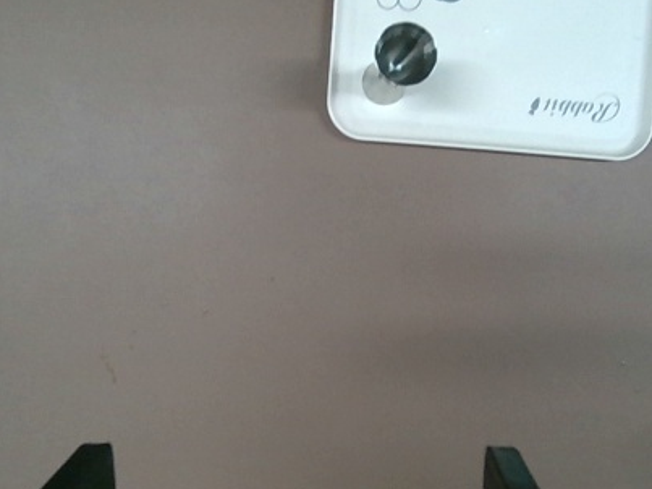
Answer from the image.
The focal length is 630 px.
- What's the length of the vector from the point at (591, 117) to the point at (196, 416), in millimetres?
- 467 mm
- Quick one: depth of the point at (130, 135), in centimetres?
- 57.2 cm
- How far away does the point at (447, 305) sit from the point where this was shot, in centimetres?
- 59.5 cm
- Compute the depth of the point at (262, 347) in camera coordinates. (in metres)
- 0.591 m
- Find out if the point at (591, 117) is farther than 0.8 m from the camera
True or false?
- false
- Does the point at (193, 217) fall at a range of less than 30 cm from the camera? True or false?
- false
